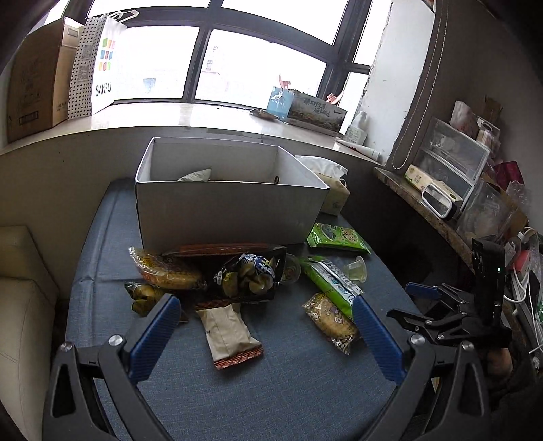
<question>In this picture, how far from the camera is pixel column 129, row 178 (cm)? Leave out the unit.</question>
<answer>41.8</answer>
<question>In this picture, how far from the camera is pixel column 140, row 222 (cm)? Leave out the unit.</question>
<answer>23.5</answer>
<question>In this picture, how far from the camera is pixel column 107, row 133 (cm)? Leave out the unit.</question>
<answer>32.8</answer>
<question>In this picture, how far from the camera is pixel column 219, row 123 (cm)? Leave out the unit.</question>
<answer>48.9</answer>
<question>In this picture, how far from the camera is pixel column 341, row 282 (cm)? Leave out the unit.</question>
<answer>29.7</answer>
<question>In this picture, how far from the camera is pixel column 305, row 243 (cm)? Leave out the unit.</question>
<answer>39.9</answer>
